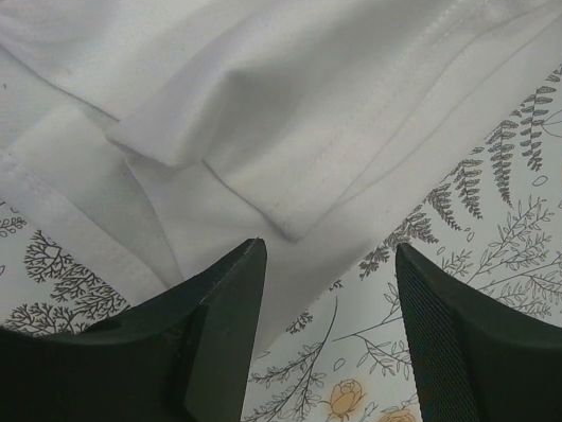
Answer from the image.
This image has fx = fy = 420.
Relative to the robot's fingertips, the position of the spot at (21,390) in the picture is lower.
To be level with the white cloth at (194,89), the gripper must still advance 1.3 cm.
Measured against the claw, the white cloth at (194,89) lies left.
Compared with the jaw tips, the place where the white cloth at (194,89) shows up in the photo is higher.
